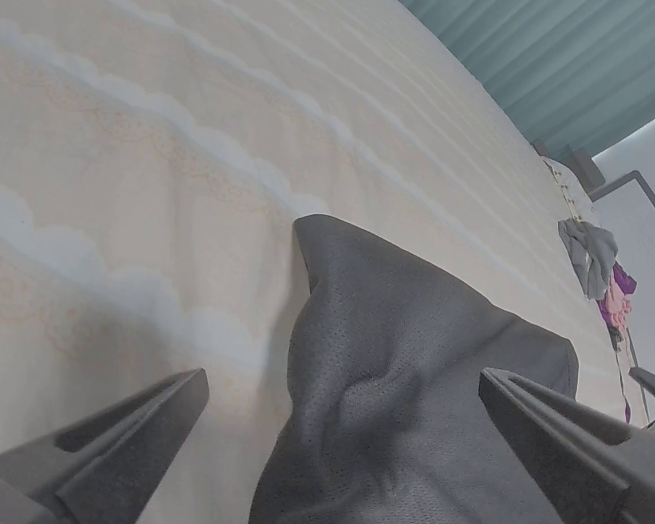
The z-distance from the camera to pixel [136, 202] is 10 centimetres.
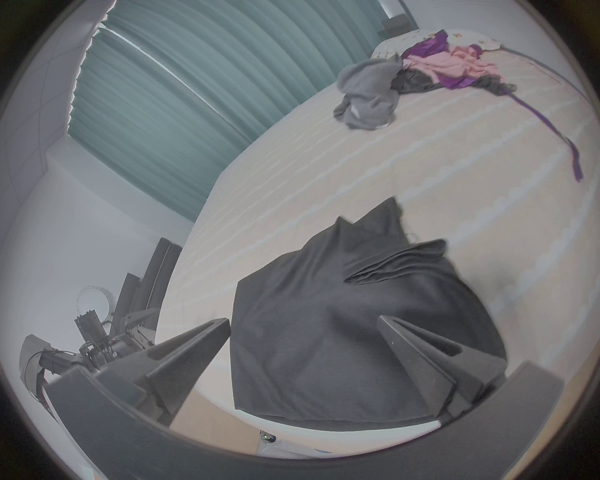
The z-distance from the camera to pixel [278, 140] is 68 centimetres.
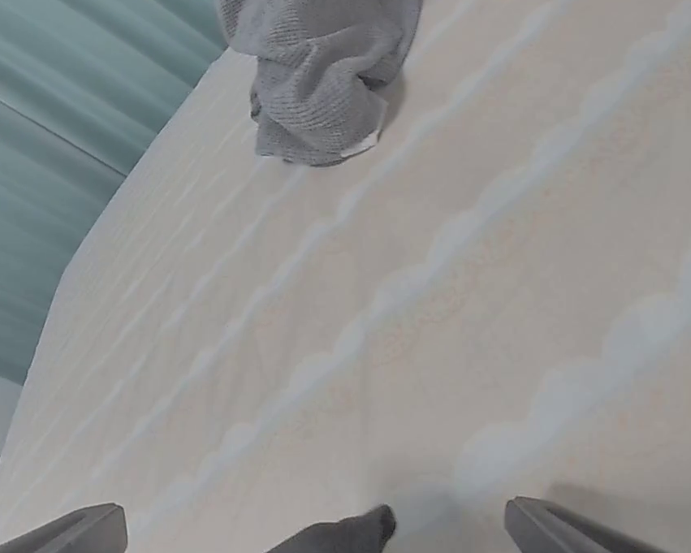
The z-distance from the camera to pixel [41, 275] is 168 centimetres.
